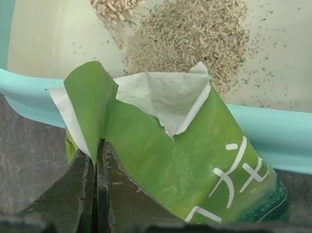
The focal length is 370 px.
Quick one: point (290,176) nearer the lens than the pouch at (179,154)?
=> no
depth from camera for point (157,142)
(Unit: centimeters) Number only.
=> 18.5
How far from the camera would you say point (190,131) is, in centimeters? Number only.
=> 20.0
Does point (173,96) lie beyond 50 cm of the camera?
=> no
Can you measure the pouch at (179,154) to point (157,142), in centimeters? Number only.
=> 1.7
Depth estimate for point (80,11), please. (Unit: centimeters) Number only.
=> 50.9
